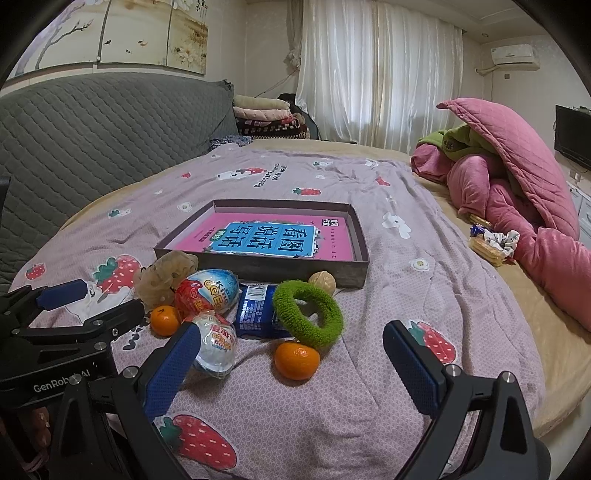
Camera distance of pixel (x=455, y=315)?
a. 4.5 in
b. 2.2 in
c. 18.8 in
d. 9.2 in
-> d.
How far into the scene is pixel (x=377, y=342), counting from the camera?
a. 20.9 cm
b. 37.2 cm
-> a.
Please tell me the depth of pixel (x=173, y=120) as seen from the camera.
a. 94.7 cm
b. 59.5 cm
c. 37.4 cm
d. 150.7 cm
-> a.
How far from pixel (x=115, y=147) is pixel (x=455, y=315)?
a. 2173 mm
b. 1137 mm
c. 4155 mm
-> b.
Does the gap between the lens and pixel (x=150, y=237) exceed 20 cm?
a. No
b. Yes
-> b.
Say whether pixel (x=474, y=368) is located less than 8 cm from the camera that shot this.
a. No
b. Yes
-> a.
